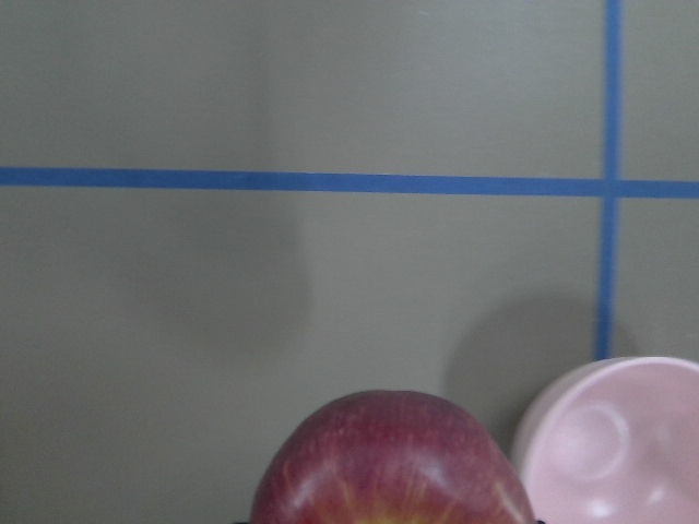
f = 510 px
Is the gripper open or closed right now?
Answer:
Can't tell, fingers barely in view
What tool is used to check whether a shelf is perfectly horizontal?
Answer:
A spirit level
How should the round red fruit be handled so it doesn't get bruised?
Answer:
Grip it gently, don't drop it
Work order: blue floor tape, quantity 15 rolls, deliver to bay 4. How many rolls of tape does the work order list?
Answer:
The work order lists 15 rolls of tape.
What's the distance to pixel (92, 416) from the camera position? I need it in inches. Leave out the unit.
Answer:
10.8
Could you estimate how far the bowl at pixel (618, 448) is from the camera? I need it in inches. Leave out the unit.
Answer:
11.3
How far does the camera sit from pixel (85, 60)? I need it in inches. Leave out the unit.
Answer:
10.6
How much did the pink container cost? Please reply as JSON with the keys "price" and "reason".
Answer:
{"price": null, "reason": "The photo does not show what it cost."}
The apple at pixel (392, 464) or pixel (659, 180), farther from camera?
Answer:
pixel (659, 180)
